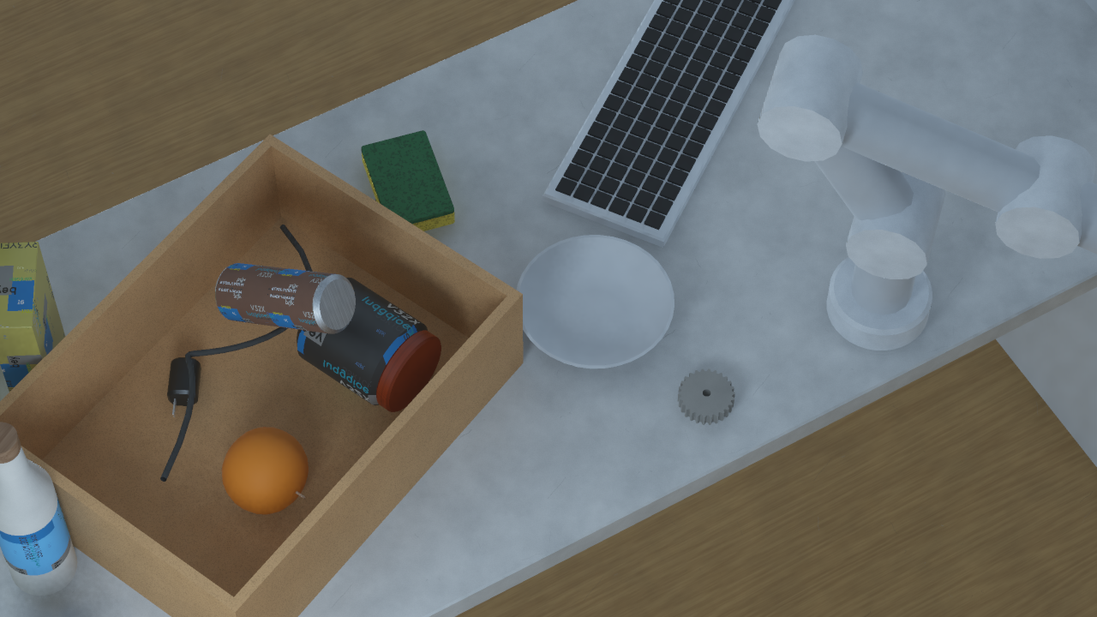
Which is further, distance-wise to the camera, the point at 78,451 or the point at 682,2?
the point at 682,2

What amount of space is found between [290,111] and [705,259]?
1.06 meters

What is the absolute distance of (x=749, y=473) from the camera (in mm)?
3107

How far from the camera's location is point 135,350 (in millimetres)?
2406

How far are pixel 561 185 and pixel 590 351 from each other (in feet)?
0.61

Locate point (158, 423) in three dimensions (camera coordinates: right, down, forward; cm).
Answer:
(-36.3, 10.7, 238.6)

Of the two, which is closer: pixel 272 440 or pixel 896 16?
pixel 272 440

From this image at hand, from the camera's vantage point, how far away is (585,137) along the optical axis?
100.44 inches

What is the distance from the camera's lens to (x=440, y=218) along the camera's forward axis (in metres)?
2.50

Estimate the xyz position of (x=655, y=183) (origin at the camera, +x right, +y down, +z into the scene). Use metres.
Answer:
(0.105, -0.123, 2.521)

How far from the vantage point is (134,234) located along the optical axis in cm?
250.5

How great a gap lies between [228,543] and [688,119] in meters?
0.64

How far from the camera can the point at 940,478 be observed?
10.186ft

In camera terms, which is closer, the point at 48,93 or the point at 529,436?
the point at 529,436

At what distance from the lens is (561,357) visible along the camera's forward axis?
2.40m

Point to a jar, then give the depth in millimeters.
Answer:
[375,351], 2307 millimeters

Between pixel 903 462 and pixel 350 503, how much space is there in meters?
1.06

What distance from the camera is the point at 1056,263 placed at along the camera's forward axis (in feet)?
8.18
